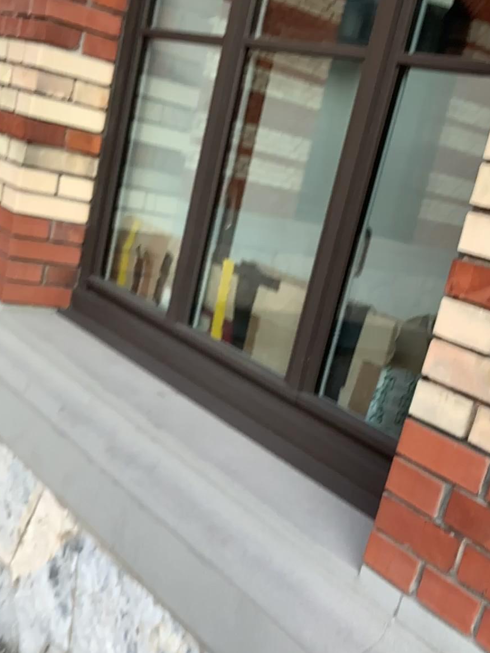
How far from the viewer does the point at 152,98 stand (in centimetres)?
299

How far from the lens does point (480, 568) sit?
135 centimetres

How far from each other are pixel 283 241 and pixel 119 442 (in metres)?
1.09

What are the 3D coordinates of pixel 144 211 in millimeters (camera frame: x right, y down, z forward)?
(-342, -390, 3111)

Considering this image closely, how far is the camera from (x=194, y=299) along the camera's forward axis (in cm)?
258

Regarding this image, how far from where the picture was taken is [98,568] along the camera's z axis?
6.82 feet

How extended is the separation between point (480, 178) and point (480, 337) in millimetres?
250

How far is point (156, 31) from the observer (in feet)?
9.11

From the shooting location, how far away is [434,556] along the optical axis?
1.43m

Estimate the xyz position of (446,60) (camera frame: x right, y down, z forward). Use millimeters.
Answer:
(406, -532, 1827)

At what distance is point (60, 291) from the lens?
2.87 m

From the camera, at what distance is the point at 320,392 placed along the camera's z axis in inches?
82.9

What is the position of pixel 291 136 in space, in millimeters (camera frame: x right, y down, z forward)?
(153, -620, 2977)

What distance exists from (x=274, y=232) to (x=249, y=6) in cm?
79

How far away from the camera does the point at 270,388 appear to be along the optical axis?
2.17 m

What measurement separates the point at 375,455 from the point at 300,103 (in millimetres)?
1456
